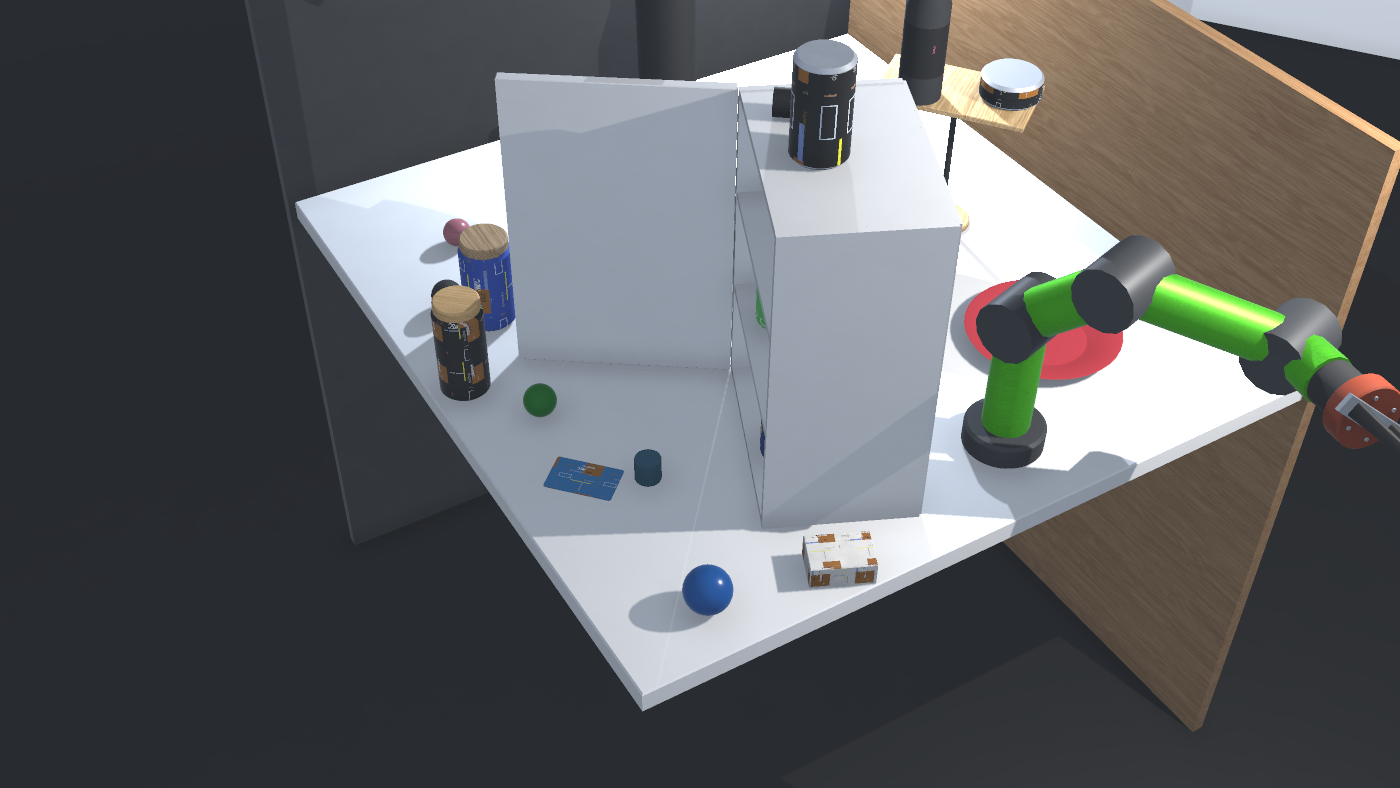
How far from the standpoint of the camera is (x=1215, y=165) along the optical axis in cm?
211.0

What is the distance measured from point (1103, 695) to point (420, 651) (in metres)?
1.124

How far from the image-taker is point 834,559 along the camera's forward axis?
1825 millimetres

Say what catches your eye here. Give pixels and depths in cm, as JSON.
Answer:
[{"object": "cap", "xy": [647, 467], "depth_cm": 193.1}, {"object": "card", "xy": [583, 478], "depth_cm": 196.0}]

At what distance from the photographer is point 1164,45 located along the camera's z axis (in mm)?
2116

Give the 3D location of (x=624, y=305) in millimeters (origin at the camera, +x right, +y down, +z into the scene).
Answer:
(-95, -112, 2049)

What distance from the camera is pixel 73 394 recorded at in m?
3.160

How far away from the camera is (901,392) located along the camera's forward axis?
1.780m

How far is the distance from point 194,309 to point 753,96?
1.904 meters

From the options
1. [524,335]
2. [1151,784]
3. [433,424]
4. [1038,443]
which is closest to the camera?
[1038,443]

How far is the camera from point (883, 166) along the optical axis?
5.629ft

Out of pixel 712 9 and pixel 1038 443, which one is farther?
pixel 712 9

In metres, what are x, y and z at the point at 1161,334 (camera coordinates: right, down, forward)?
(0.619, -0.080, 2.174)

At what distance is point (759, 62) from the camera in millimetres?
2691

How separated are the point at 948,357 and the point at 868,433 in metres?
0.359

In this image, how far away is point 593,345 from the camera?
209.8 centimetres

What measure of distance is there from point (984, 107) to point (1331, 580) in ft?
3.934

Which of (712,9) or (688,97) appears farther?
(712,9)
